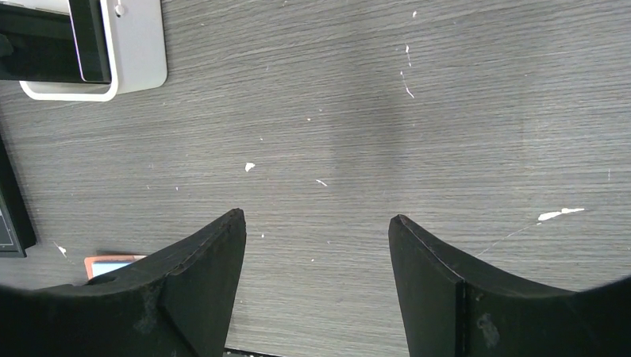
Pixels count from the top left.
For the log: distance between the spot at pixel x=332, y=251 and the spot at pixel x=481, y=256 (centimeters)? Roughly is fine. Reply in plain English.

That's roughly 11cm.

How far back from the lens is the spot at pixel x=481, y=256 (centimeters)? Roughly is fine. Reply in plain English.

Maybe 25cm.

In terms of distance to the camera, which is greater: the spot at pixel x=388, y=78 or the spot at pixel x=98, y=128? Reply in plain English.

The spot at pixel x=98, y=128, I'd say.

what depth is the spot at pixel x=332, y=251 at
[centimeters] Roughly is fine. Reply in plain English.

It's roughly 29cm from the lens.

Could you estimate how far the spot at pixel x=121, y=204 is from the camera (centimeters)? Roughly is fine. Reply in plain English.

Maybe 36cm.

